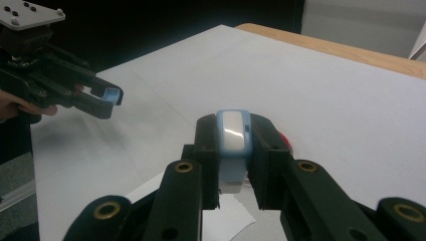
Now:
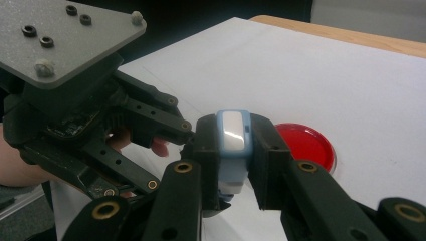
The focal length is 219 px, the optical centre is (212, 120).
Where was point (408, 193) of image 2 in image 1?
[350, 186]
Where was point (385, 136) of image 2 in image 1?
[340, 137]
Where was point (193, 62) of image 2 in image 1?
[178, 67]
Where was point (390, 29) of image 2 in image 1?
[374, 39]
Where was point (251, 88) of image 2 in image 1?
[228, 93]
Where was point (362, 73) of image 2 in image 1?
[329, 81]
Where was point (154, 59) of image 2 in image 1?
[141, 63]
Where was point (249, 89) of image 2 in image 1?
[226, 94]
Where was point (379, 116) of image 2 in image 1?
[337, 120]
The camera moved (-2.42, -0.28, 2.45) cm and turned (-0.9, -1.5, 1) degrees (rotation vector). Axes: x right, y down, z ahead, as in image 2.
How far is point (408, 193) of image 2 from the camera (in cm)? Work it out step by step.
Same point in image 1: (350, 186)
Lens distortion: small
Corrected for the turn = (350, 186) rotated by (0.9, 1.5, -1) degrees = (359, 181)
Parallax in x = 359 − 408 = -49 px
Pixels from centre = 359 − 212 = 147 px
Depth = (focal length × move right − pixels from centre × move ahead) / parallax = (219 × (-2.42) − 147 × 2.45) / (-49) = (-529.98 − 360.15) / (-49) = -890.13 / (-49) = 18.2 cm
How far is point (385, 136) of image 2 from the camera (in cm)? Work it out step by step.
Same point in image 1: (340, 137)
Lens distortion: small
Corrected for the turn = (340, 137) rotated by (0.9, 1.5, -1) degrees = (348, 131)
Parallax in x = 348 − 385 = -37 px
Pixels from centre = 348 − 212 = 136 px
Depth = (focal length × move right − pixels from centre × move ahead) / parallax = (219 × (-2.42) − 136 × 2.45) / (-37) = (-529.98 − 333.2) / (-37) = -863.18 / (-37) = 23.3 cm
